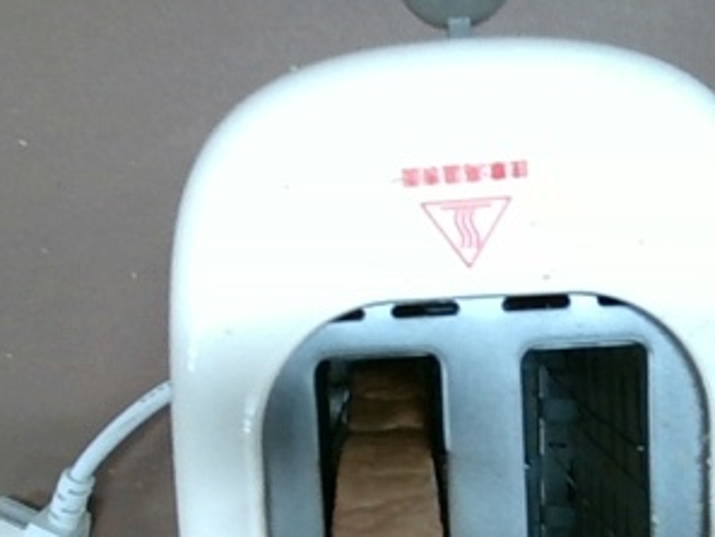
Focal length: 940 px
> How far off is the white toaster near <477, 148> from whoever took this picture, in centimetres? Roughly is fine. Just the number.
18
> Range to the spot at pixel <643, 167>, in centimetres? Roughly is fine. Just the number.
18
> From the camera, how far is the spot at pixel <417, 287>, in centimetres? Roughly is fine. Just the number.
18
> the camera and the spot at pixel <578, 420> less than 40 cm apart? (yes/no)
Yes
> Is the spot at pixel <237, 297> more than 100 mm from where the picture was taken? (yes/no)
Yes
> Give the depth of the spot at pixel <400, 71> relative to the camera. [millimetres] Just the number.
185
